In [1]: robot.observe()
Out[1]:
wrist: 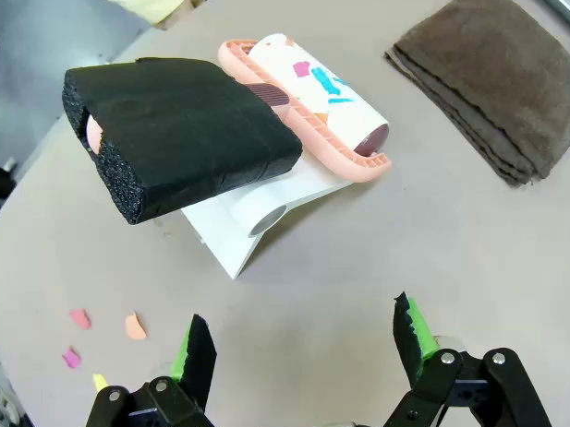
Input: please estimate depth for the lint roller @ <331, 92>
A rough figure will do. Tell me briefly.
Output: 19 centimetres.
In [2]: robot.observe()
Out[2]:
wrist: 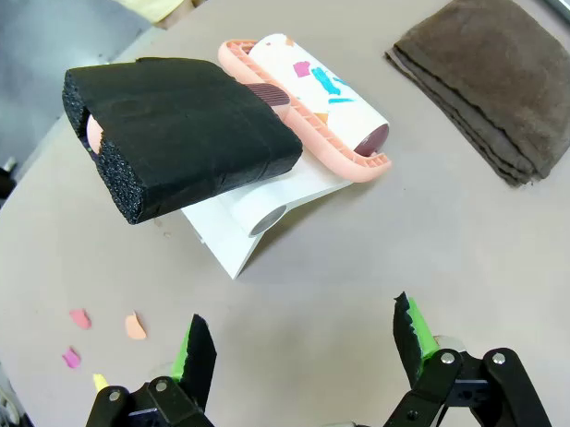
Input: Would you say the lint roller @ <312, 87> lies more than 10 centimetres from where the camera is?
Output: Yes
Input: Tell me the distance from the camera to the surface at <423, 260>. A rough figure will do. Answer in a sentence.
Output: I'd estimate 23 centimetres.
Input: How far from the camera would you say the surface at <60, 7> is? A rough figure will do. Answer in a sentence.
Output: I'd say 90 centimetres.
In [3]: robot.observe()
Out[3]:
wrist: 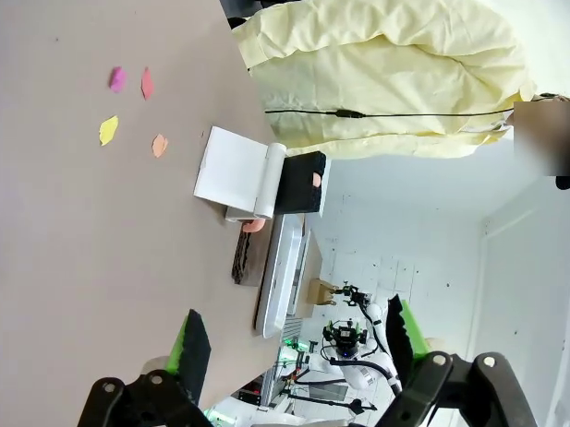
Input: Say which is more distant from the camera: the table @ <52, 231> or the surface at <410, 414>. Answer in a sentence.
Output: The table @ <52, 231> is farther.
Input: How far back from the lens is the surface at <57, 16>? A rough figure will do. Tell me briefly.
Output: Looks like 17 centimetres.
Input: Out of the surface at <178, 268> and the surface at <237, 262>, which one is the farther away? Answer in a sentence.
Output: It's the surface at <237, 262>.
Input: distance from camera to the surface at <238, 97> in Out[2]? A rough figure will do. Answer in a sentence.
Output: The surface at <238, 97> in Out[2] sits about 15 centimetres away.
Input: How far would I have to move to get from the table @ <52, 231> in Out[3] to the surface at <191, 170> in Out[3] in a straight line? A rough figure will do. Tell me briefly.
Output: Looks like 21 centimetres.
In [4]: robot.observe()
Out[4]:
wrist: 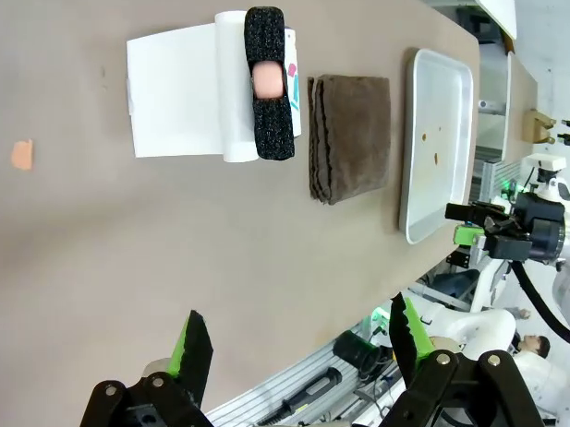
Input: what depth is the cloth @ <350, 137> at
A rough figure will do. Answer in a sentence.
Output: It's 44 centimetres away.
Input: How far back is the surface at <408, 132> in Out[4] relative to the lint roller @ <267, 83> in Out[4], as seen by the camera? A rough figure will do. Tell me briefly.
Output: 38 centimetres farther.
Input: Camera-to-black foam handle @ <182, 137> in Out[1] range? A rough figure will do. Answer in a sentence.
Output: The camera is 12 centimetres from the black foam handle @ <182, 137> in Out[1].
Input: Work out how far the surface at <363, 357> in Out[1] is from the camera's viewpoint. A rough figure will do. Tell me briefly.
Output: Roughly 22 centimetres from the viewpoint.
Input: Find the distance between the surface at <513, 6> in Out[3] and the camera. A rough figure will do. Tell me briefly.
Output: Maybe 127 centimetres.
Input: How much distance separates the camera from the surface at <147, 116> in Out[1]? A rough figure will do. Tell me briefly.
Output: Roughly 12 centimetres.
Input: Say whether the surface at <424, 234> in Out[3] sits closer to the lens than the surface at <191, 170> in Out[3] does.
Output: No
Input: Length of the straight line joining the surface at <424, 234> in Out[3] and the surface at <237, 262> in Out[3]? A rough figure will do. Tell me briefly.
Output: Roughly 345 centimetres.
